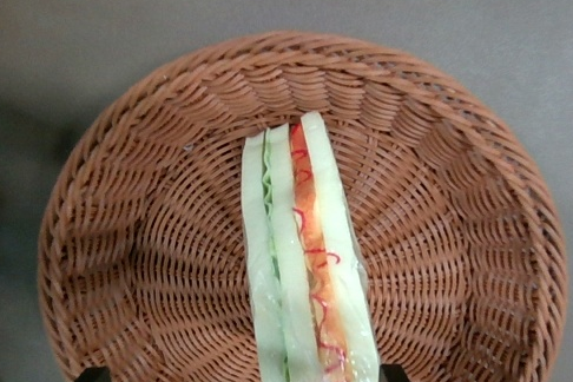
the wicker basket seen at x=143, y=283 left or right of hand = Left
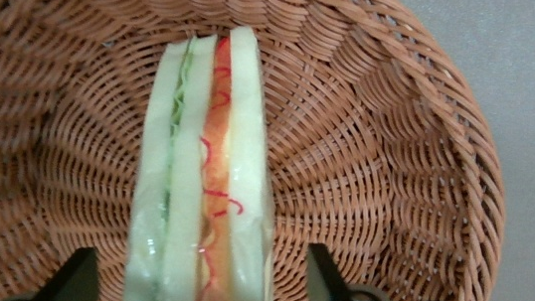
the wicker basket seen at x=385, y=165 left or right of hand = Right
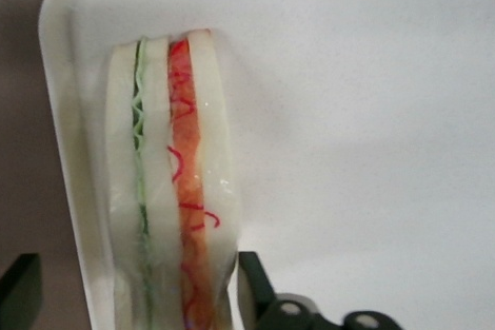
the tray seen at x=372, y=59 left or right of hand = Right
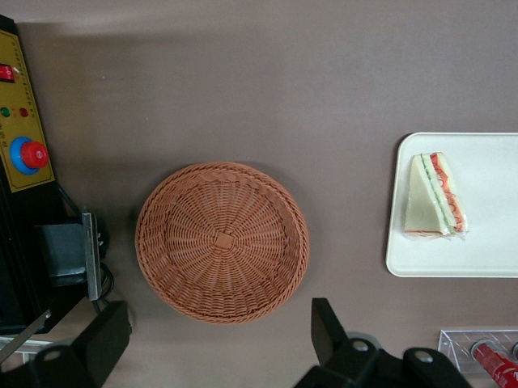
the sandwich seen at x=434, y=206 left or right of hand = Right
